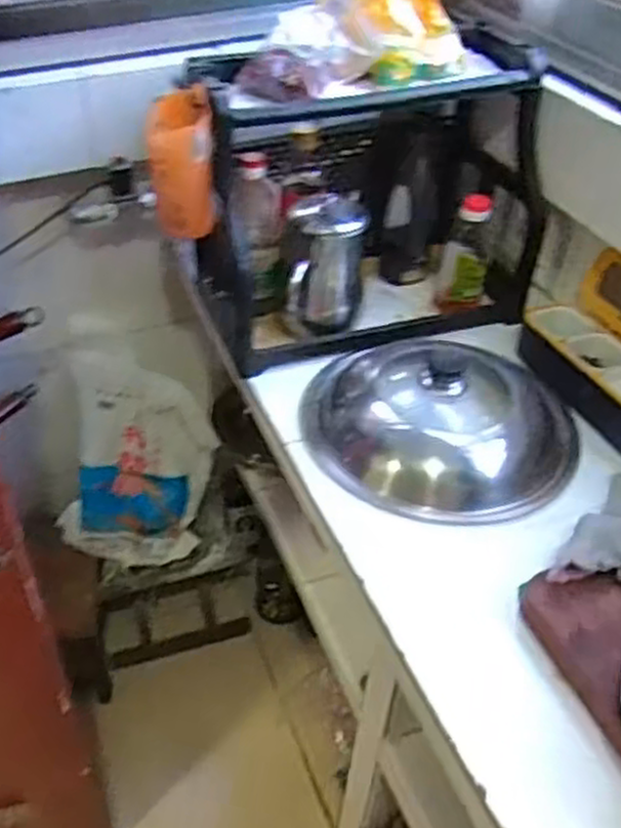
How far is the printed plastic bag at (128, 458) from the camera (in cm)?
148.1
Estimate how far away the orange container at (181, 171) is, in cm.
93.1
